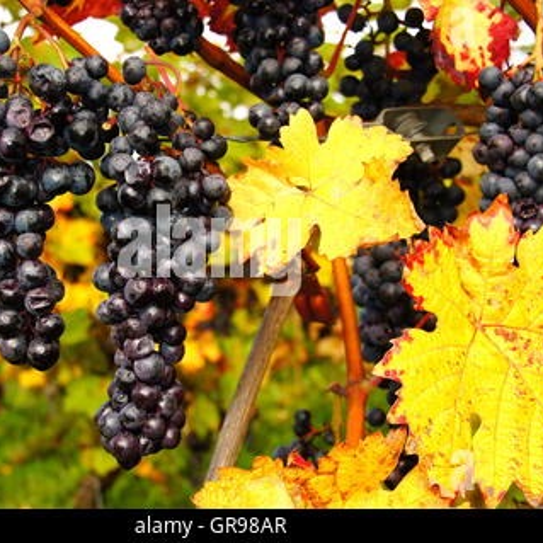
### Please tell me the depth of pixel (113, 123) as seen from the camera.
[1] 63.0 cm
[2] 118.6 cm
1

### Looking at this photo, is the bunch of grapes at (155, 261) farther from the camera than the grapevine cane at (351, 354)?
[1] No
[2] Yes
1

### Give the depth of the grape leaf at (322, 482) relative to the camera.
[1] 66.9 cm
[2] 122.8 cm
[3] 36.5 cm
[4] 19.9 cm
1

### Is pixel (354, 184) more than 29 cm from where the picture was taken?
[1] No
[2] Yes
2

### Would you say pixel (182, 120) lies more than 110 cm from where the camera is?
[1] Yes
[2] No
2

### What depth does the camera see pixel (491, 341) at?
[1] 105.8 cm
[2] 66.3 cm
2

### Distance of the grapevine cane at (351, 354) relative to the bunch of grapes at (155, 261)?
[1] 50.7 cm
[2] 30.5 cm
[3] 84.3 cm
[4] 18.4 cm
4

